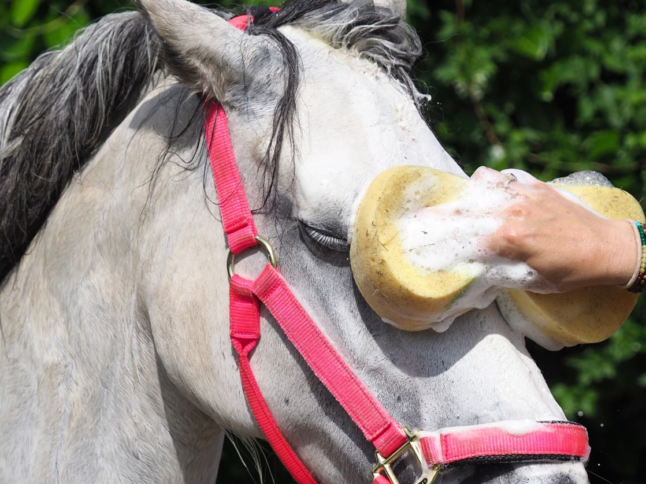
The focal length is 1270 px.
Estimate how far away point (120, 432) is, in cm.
107.3
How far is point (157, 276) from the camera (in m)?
1.038
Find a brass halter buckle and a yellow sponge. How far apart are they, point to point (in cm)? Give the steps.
Brass halter buckle: at (392, 476), depth: about 97.4 cm
Yellow sponge: at (447, 285), depth: about 94.2 cm
Offset across the image: about 15.2 cm
Depth offset = 97.4 - 94.2 = 3.2 cm
Total distance = sqrt(offset across the image^2 + depth offset^2) = sqrt(15.2^2 + 3.2^2) = 15.5 cm
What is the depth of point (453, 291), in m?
0.945
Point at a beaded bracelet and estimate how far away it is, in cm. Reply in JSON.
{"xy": [644, 259], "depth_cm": 96.7}
